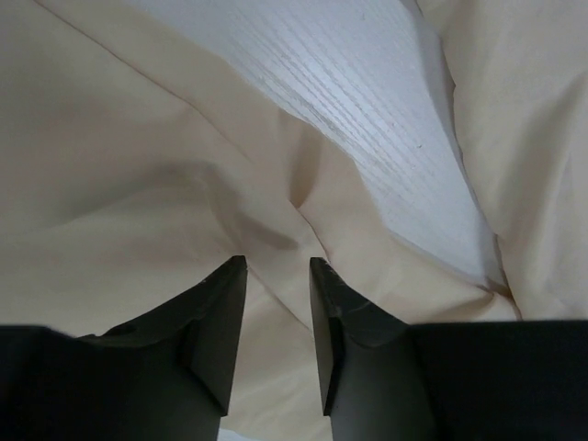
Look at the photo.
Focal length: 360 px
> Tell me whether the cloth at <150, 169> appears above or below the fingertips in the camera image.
above
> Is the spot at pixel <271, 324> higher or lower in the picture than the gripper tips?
lower
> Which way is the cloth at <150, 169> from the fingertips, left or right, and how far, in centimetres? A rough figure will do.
left: 6cm
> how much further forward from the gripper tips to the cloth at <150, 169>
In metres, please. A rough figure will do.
0.04m
